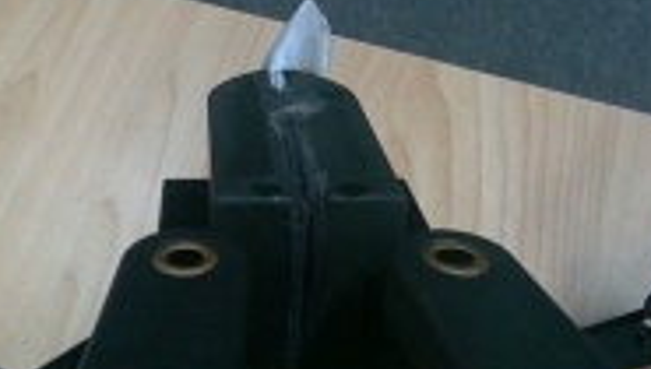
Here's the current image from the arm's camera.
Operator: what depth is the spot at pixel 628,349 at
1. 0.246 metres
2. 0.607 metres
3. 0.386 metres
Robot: 1
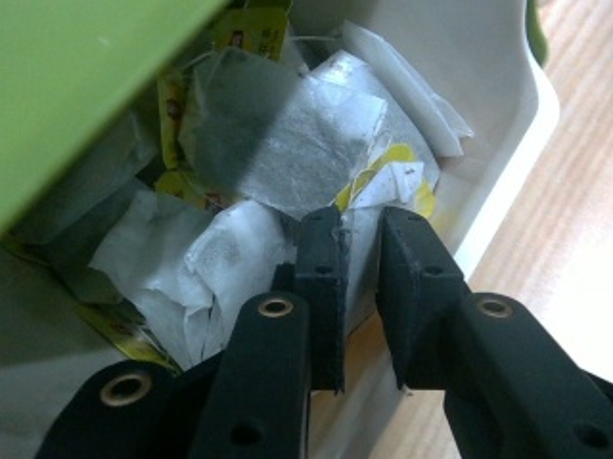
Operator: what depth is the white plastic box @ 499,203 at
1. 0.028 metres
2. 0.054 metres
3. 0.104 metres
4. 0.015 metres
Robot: 3
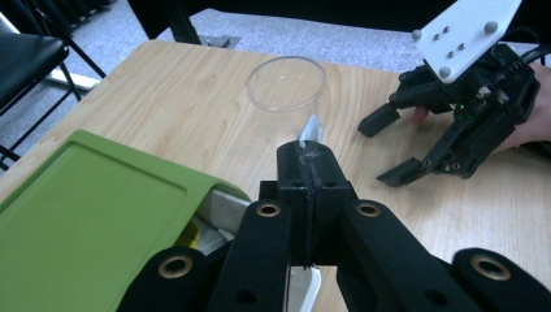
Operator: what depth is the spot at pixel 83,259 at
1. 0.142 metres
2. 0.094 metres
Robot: 1
